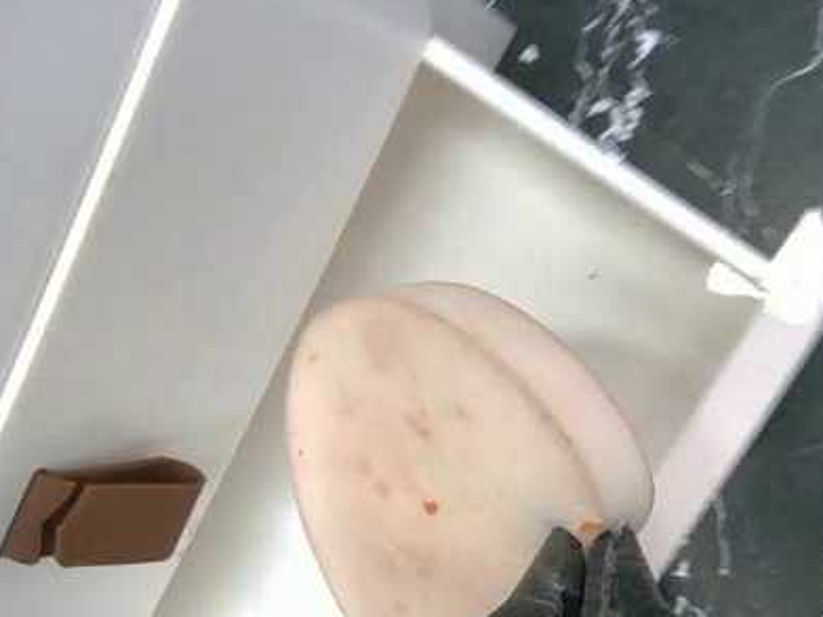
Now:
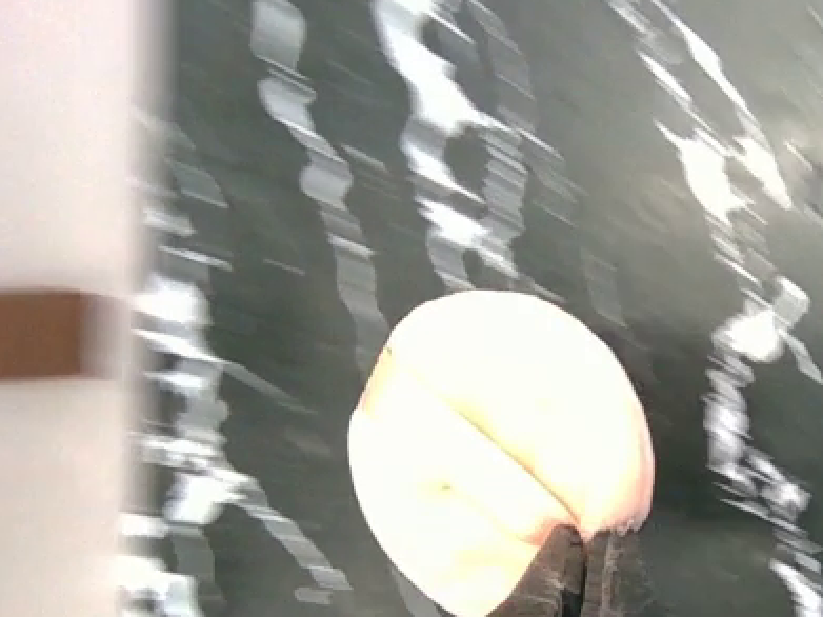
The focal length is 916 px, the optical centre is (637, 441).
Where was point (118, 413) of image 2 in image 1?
out of view
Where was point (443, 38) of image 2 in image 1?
out of view
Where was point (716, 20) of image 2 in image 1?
out of view
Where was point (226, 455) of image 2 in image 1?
out of view
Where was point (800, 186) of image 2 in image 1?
out of view
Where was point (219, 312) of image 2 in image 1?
out of view
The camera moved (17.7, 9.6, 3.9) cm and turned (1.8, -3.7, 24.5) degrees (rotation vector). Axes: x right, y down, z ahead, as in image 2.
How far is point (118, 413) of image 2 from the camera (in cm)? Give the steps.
Match in image 1: out of view, so can't triangulate
Depth ≈ 25.7 cm
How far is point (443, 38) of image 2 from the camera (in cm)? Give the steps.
Match in image 1: out of view, so can't triangulate
Depth ≈ 22.5 cm
